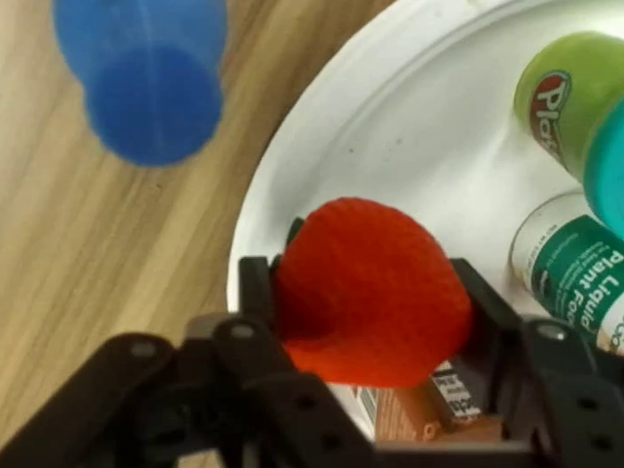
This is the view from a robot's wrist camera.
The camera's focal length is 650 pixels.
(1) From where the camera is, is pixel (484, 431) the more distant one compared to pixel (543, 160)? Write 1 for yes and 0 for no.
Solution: 0
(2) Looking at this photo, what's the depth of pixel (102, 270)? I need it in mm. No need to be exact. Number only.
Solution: 210
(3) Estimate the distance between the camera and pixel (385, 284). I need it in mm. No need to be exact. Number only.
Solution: 143
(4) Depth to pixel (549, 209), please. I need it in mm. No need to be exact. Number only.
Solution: 238
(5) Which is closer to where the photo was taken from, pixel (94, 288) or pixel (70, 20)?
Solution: pixel (70, 20)
